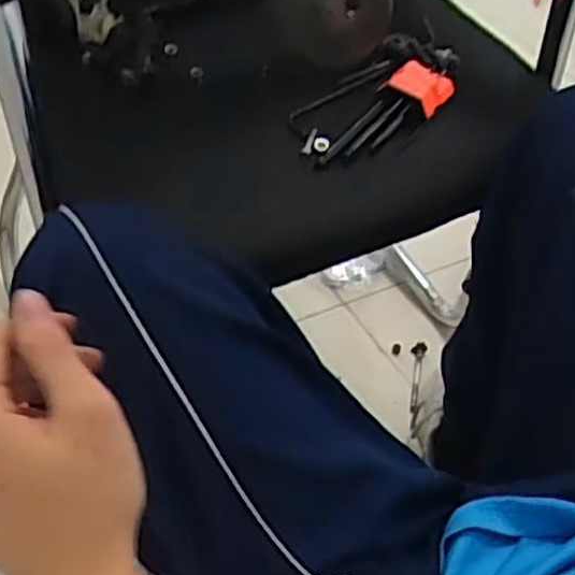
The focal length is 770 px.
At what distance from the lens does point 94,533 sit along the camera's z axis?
0.952 feet

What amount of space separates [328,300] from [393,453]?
606mm

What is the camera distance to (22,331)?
31.4 centimetres

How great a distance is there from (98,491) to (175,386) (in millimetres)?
130

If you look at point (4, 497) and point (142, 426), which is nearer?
point (4, 497)

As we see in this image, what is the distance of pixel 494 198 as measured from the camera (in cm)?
64.1

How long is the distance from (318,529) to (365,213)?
11.68 inches

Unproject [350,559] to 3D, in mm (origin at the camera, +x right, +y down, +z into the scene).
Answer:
(35, 149, 413)

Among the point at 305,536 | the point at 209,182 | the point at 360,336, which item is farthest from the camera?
the point at 360,336

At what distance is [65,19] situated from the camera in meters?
0.68

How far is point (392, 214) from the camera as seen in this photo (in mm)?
645

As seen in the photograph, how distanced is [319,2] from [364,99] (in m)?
0.10

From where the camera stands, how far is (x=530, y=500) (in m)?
0.49

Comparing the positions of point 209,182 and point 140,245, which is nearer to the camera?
point 140,245

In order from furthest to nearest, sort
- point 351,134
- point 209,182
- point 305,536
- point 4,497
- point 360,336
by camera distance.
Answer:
point 360,336 > point 209,182 > point 351,134 > point 305,536 > point 4,497

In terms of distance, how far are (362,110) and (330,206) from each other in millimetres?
111

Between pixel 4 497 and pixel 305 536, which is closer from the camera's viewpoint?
pixel 4 497

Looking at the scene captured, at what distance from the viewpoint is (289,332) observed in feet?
1.59

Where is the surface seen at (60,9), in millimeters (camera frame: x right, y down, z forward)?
(-197, -241, 679)

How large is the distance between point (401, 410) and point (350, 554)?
62.5 cm

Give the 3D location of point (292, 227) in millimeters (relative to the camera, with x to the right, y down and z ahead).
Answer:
(4, -46, 599)

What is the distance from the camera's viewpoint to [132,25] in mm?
689

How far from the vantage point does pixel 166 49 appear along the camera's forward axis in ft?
2.35
